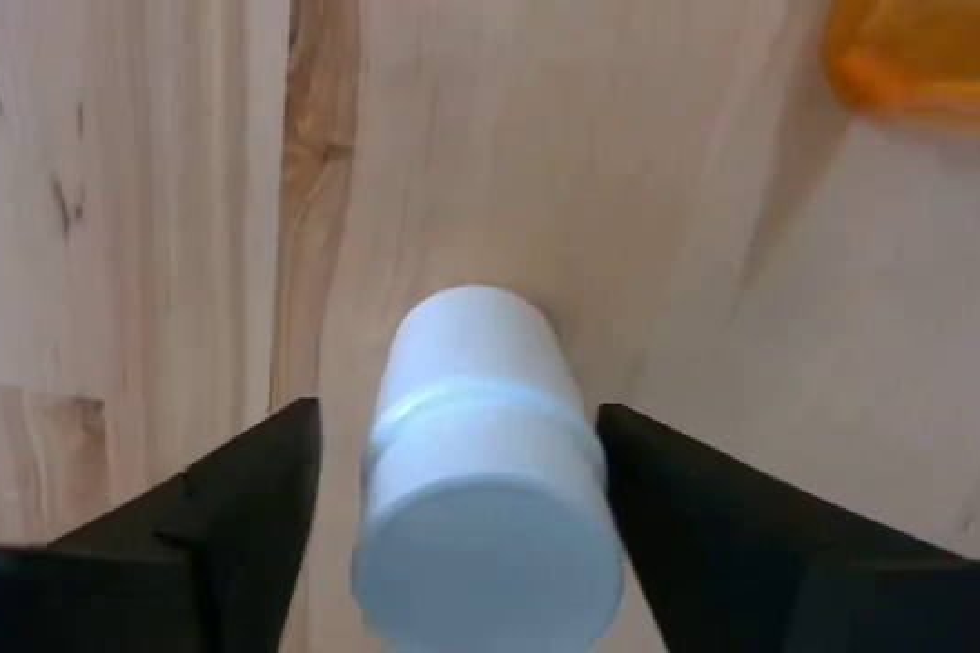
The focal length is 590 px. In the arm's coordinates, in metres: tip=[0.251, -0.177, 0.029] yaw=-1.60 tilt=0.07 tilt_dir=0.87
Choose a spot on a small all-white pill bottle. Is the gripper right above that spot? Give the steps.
Small all-white pill bottle: at (489, 570)
Spot straight below the gripper: (468, 434)
Error right in the image ≈ 0.001 m
Error up in the image ≈ 0.001 m
Image right, in the arm's axes = (cos(yaw), sin(yaw)) = (cos(-1.60), sin(-1.60)) = (-0.029, -1.000)
Image up, in the arm's axes = (-sin(yaw), cos(yaw)) = (1.000, -0.029)
Move = error right × image right + error up × image up = 0.001 × (-0.029, -1.000) + 0.001 × (1.000, -0.029) = (0.001, -0.001) m
Target = tip + move = (0.251, -0.177) + (0.001, -0.001) = (0.252, -0.178) m
Length of the move = √(0.001² + (-0.001)²) = 0.001 m
Lined up (within 0.02 m)? 0.001 < 0.02, so yes
